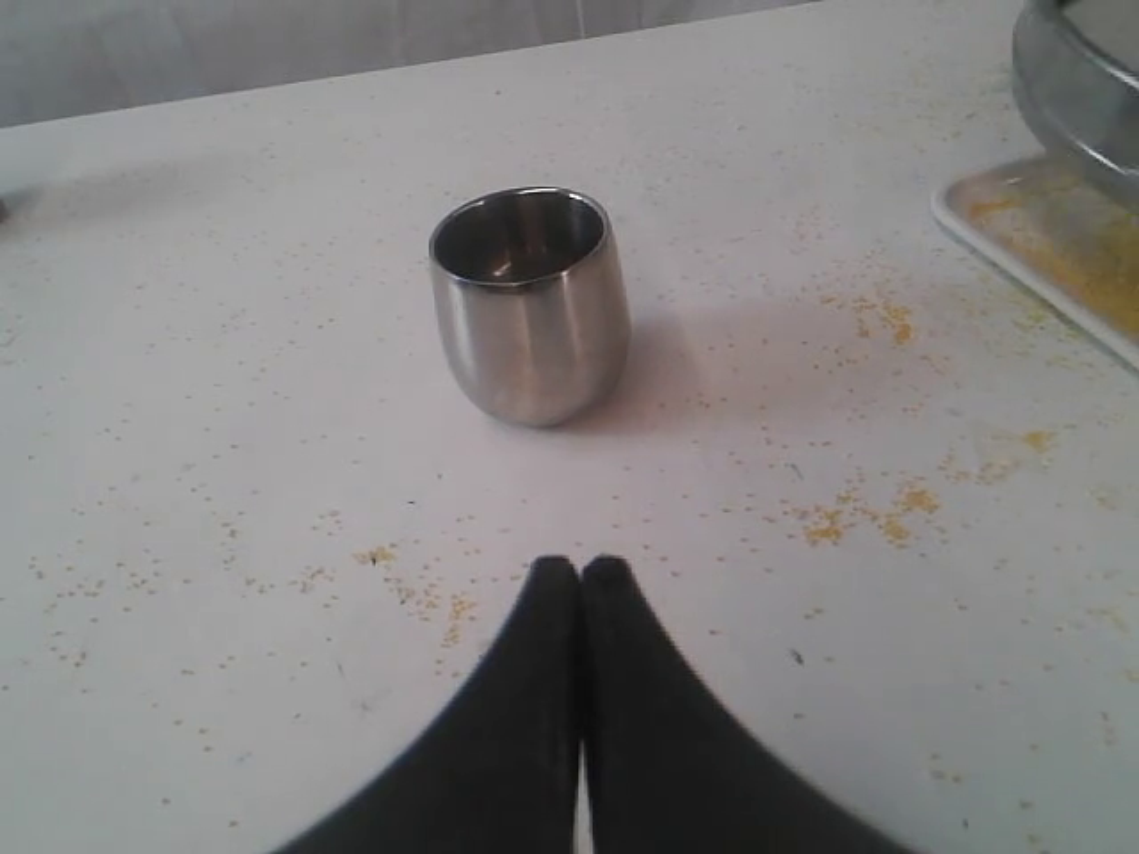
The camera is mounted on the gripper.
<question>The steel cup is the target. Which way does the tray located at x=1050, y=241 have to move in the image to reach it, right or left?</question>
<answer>left</answer>
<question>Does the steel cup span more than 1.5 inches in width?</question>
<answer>yes</answer>
